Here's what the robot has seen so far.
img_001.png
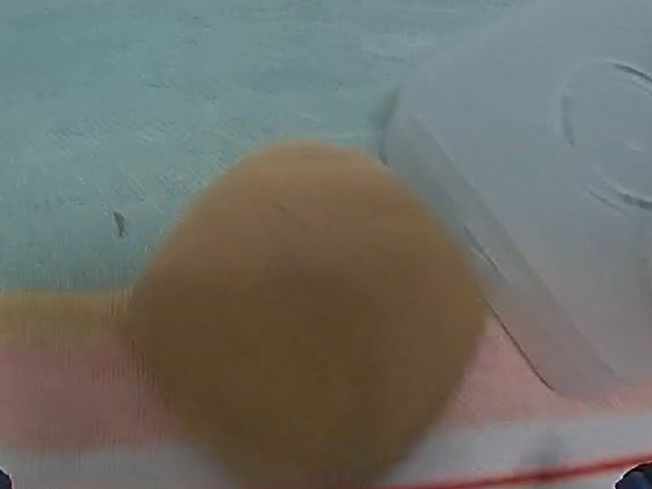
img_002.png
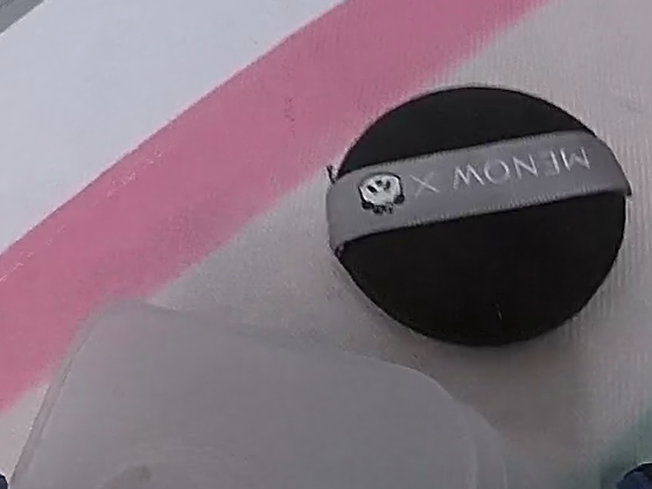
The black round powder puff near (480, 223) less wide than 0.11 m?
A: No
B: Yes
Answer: B
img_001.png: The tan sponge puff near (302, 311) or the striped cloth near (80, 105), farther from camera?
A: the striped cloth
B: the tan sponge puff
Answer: A
